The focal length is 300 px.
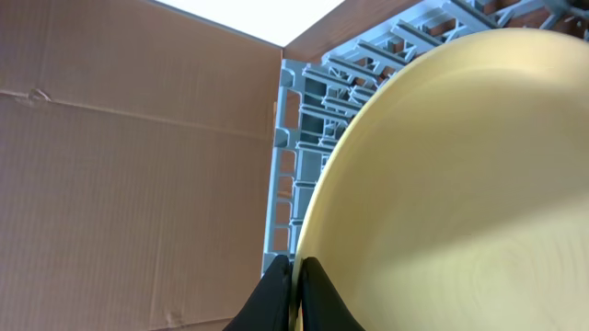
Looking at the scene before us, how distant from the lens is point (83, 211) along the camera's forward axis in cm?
47.7

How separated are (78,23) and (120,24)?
0.060m

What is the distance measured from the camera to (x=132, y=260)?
1.684 ft

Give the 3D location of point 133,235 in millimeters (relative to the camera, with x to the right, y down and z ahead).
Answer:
(-283, 122, 516)

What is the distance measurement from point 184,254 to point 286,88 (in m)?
0.361

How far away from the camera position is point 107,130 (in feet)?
1.639

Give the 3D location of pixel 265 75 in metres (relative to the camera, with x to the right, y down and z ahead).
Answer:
(-0.070, -0.202, 0.670)

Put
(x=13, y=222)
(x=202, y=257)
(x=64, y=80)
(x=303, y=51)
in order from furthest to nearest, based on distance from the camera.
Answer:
(x=303, y=51) → (x=202, y=257) → (x=64, y=80) → (x=13, y=222)

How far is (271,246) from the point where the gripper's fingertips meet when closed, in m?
0.366

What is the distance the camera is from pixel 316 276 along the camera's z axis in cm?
7.7

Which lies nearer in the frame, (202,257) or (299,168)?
(299,168)

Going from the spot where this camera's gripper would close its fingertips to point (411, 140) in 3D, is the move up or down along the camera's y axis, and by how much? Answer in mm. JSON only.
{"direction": "up", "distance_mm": 44}

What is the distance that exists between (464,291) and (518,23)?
10.63 inches

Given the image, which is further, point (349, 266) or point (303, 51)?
point (303, 51)

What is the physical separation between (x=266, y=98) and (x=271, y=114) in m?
0.037

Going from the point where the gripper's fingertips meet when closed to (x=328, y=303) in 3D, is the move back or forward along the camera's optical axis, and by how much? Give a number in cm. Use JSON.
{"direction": "back", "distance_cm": 3.2}

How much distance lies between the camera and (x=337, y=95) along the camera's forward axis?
47.5 cm

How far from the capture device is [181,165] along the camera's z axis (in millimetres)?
564

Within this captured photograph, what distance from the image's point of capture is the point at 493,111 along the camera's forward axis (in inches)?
4.71

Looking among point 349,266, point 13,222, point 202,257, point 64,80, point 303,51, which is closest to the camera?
point 349,266

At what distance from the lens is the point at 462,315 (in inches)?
4.76

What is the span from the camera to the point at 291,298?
0.267 ft

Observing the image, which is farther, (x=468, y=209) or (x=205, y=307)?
(x=205, y=307)

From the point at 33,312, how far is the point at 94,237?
4.90 inches

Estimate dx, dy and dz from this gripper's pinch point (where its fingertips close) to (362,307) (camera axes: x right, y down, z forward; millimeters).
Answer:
(26, 20, 18)

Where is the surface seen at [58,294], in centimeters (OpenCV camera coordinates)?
(-36.8, 19.9, 45.6)

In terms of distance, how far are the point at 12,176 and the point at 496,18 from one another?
0.646 meters
